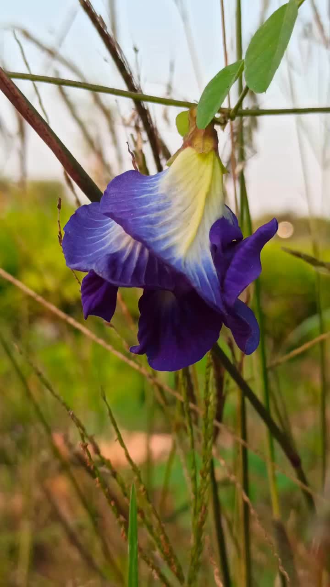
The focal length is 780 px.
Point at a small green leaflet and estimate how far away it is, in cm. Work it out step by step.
Location: (217, 92)
Edge pixels: (197, 125), (240, 59)
Apparent size = sqrt((240 - 197)^2 + (125 - 59)^2) = 79 px
True size: about 1.6 cm
Distance from the camera = focal length * true size / apparent size = 780 * 1.6 / 79 = 15.8 cm
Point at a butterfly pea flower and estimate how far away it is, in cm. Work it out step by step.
Location: (170, 255)
Edge pixels: (189, 112), (195, 360)
Apparent size = sqrt((195 - 189)^2 + (360 - 112)^2) = 248 px
True size: about 4.9 cm
Distance from the camera = focal length * true size / apparent size = 780 * 4.9 / 248 = 15.4 cm
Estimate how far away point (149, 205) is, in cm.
15.6
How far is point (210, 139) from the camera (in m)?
0.167
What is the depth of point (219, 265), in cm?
14.9
